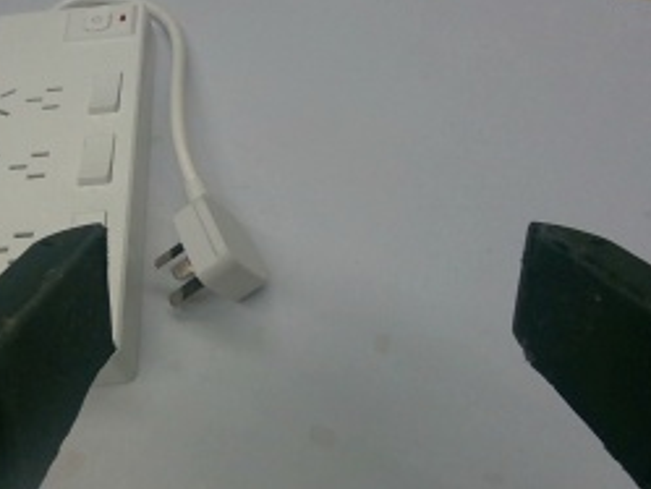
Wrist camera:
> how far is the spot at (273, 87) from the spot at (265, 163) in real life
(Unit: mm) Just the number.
55
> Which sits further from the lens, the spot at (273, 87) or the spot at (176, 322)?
spot at (273, 87)
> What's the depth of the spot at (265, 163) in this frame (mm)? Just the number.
274
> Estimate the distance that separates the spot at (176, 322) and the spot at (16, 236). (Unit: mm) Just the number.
73
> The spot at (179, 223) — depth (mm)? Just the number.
215
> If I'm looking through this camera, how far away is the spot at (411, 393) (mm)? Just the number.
215
